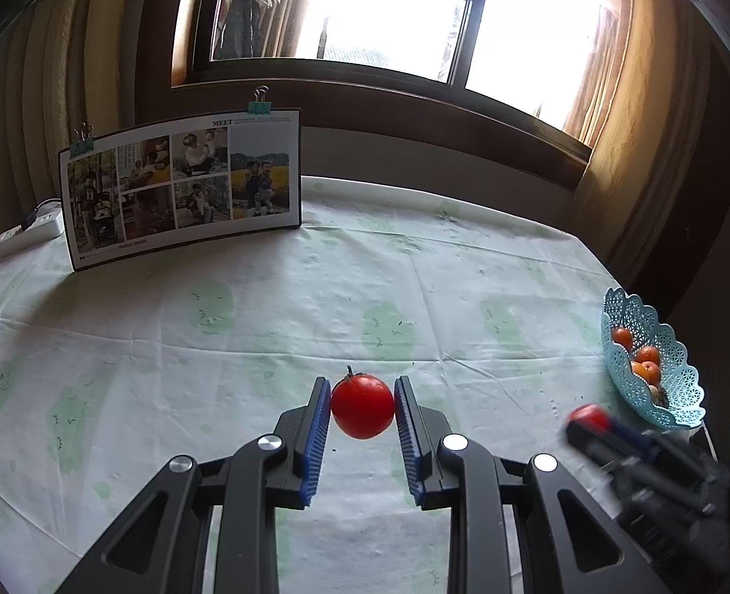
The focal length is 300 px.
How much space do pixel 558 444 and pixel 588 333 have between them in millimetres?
185

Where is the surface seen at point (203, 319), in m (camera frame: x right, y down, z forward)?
(-0.132, 0.017, 0.221)

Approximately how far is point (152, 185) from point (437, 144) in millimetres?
642

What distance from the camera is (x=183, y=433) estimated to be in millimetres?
148

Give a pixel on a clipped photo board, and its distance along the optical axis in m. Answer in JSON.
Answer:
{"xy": [185, 182], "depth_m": 0.263}

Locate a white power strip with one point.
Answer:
(23, 230)

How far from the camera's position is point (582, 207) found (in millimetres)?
750

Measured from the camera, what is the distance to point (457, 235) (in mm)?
405

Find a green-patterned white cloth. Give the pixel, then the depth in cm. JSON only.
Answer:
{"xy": [316, 304], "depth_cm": 25.7}

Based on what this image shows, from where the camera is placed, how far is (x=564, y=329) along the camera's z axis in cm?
29.5

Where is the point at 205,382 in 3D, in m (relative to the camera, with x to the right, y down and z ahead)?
(-0.110, 0.058, 0.180)

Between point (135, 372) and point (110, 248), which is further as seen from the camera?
point (110, 248)

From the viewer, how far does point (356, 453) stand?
166mm

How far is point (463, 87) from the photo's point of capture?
0.653 meters

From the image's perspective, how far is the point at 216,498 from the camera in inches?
2.42

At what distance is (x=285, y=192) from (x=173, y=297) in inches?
6.76

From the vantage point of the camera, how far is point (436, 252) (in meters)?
0.358

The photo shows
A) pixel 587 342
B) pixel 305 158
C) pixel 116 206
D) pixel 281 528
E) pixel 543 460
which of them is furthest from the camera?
pixel 305 158

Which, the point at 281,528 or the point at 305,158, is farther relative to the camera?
the point at 305,158

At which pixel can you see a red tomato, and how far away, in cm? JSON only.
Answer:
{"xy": [363, 405], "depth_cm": 11.7}

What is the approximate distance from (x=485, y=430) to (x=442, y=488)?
15.1 centimetres
